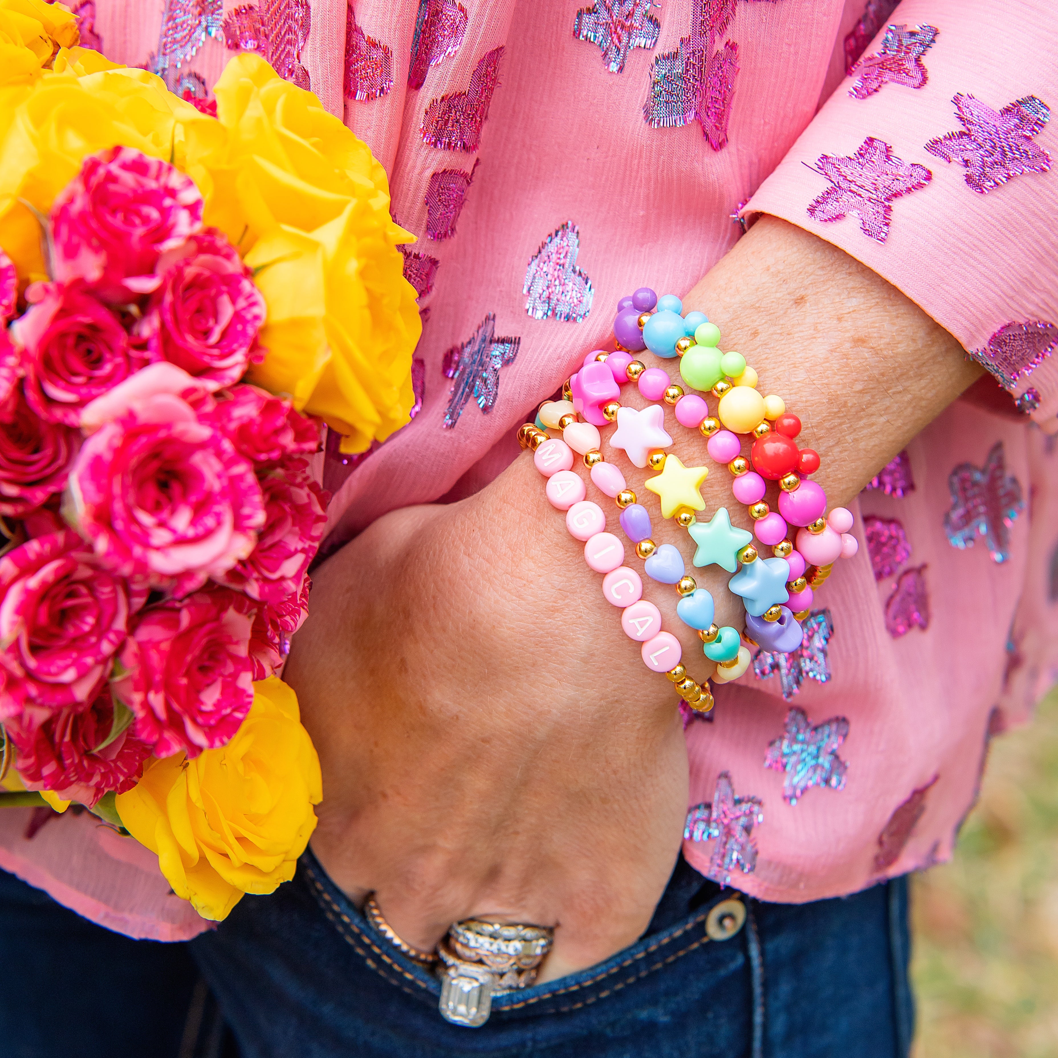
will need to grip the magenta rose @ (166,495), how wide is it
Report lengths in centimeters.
2.9 cm.
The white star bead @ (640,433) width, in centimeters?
1.1 cm.
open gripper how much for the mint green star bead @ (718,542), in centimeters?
1.0 cm.
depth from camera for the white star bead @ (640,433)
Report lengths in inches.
9.4 in.
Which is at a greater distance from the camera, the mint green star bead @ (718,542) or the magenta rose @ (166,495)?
The mint green star bead.
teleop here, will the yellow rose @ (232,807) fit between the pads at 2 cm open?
No.
